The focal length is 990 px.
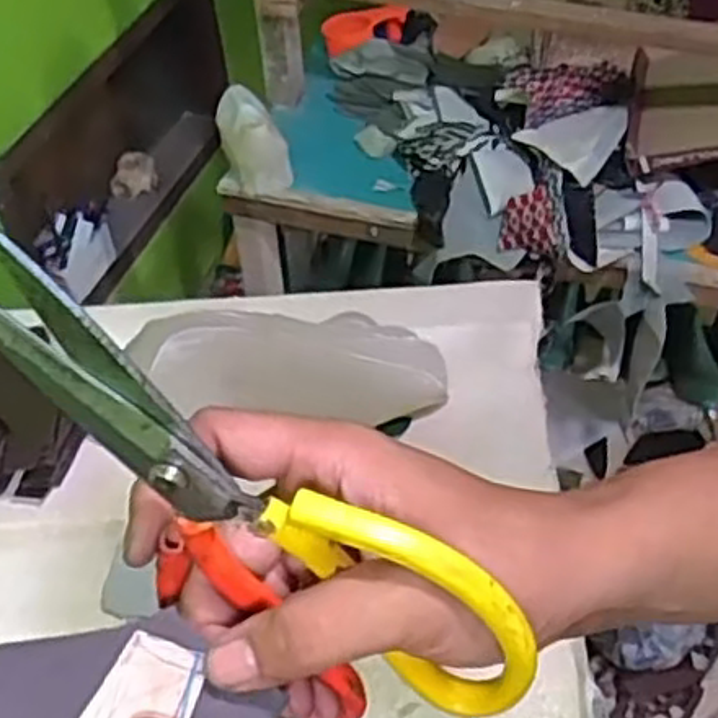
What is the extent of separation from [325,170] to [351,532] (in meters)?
1.025

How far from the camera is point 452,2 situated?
3.620 ft

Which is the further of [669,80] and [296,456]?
[669,80]

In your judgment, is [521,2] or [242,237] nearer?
[521,2]

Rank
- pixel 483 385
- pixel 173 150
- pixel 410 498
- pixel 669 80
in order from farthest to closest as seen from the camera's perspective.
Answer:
pixel 173 150 > pixel 669 80 > pixel 483 385 > pixel 410 498

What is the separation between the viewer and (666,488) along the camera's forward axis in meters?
0.339

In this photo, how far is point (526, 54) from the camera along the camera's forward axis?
1355mm

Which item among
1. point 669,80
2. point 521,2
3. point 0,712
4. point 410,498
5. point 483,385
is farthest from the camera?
point 669,80

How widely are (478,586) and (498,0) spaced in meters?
0.938

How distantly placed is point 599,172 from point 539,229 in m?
0.102

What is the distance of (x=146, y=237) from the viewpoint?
1.749 m

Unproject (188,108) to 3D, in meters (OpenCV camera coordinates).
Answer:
(-0.322, -0.475, 1.863)

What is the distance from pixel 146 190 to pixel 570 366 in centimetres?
79.7

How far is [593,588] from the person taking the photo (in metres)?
0.321

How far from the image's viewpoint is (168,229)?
70.95 inches

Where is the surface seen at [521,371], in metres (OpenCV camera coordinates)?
(0.155, 0.011, 0.937)

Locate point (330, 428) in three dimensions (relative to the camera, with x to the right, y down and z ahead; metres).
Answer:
(-0.009, 0.022, 0.328)

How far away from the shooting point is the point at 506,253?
1.174 metres

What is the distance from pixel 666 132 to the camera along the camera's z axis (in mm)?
1228

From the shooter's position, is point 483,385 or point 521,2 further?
point 521,2

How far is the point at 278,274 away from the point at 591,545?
1.061 m

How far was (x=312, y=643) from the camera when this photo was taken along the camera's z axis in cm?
28.7

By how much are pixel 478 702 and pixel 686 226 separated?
94.1 centimetres
